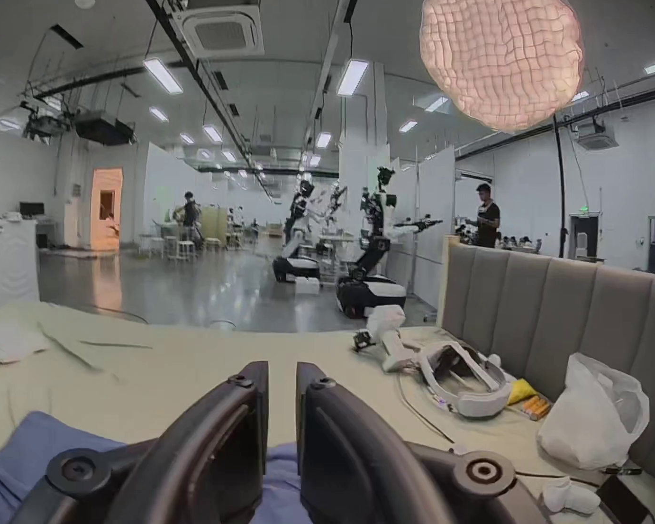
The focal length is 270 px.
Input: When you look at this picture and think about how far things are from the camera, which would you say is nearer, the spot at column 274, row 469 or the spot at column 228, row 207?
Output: the spot at column 274, row 469
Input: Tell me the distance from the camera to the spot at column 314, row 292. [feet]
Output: 11.5 feet
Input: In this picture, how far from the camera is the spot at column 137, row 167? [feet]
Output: 17.9 feet
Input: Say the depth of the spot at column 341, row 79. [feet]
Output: 12.8 feet
